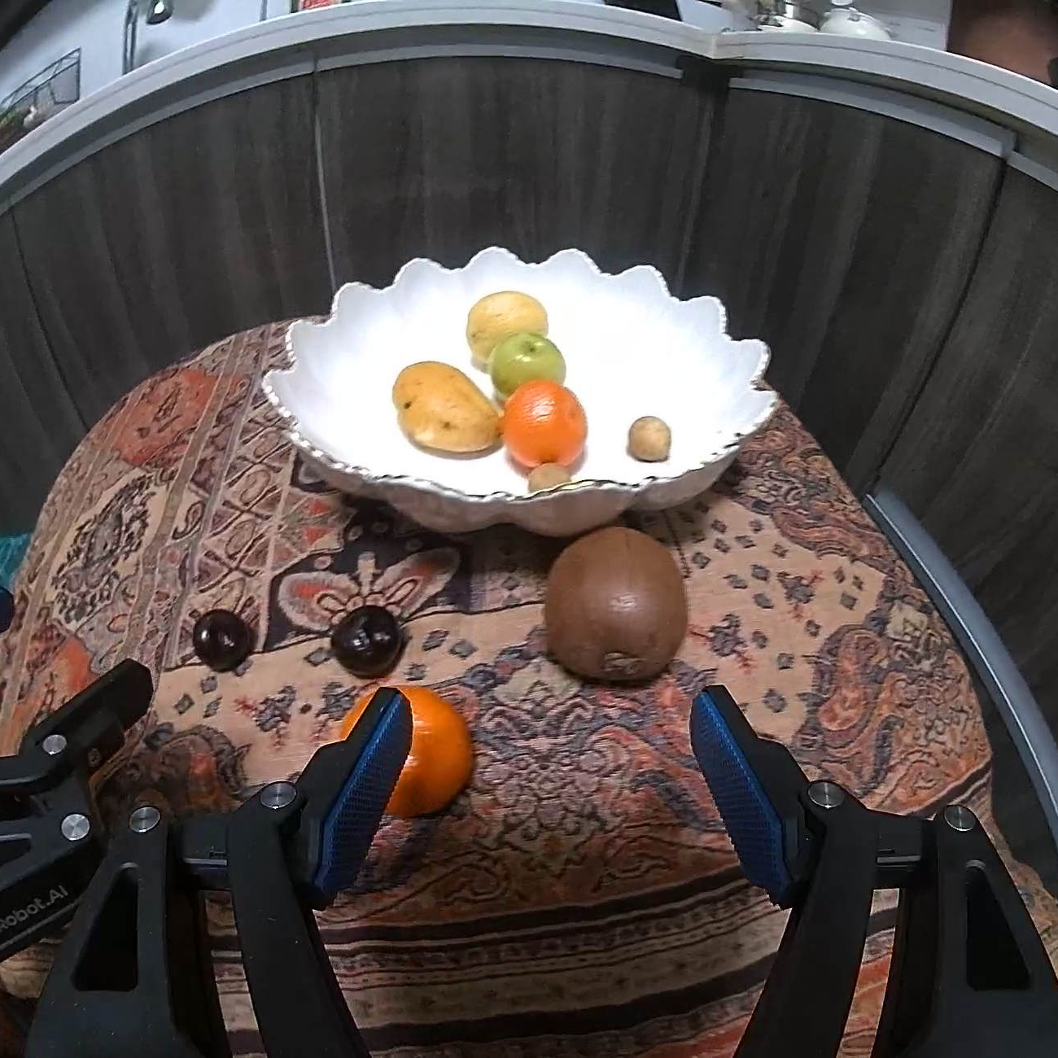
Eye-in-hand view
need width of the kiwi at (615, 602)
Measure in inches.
2.1in
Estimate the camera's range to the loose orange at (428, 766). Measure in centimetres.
14.5cm
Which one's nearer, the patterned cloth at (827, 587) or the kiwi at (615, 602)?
the kiwi
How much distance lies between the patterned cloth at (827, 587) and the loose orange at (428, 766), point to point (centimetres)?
20.9cm
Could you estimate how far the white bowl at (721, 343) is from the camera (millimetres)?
290mm
